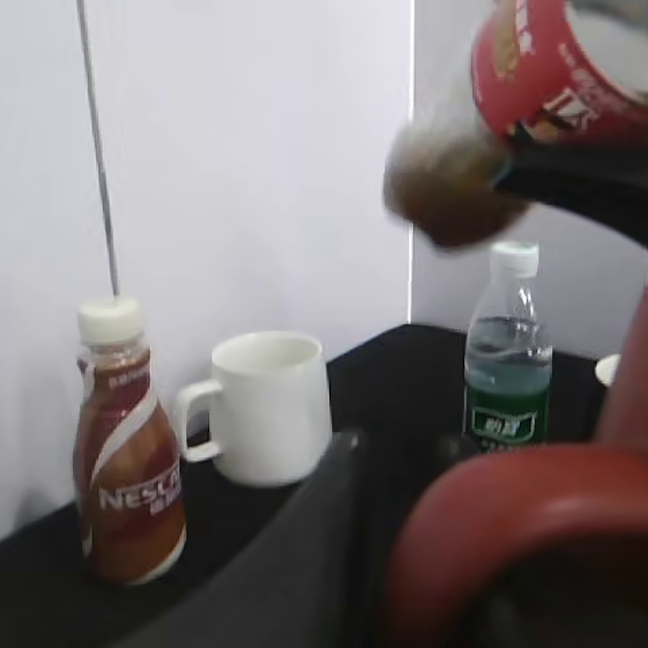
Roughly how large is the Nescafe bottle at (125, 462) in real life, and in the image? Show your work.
Actual span ≈ 16.1 cm
Edges: (110, 301), (137, 583)
Apparent span = √((137 - 110)² + (583 - 301)²) = 283 px
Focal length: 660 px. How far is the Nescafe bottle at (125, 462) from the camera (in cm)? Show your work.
Distance = focal length × actual span / apparent span = 660 × 16.1 / 283 = 37.5 cm
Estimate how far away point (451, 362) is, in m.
0.71
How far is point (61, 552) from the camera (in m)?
0.41
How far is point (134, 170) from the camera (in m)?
0.47
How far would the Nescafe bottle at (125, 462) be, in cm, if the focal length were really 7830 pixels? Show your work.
Distance = focal length × actual span / apparent span = 7830 × 16.1 / 283 = 445.5 cm
